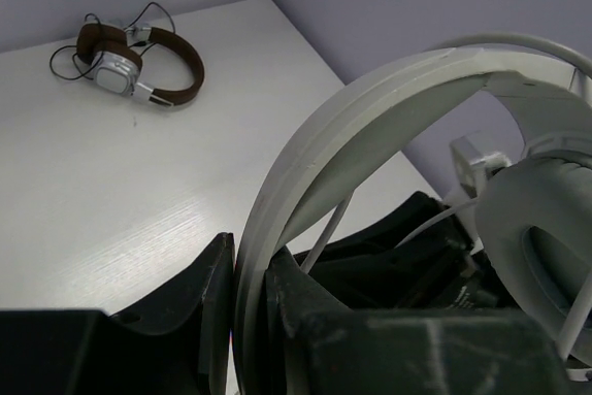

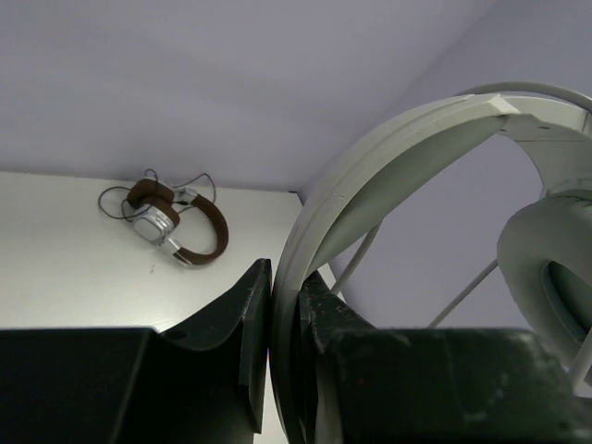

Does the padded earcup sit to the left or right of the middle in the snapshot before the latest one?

Right

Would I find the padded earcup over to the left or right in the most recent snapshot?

Left

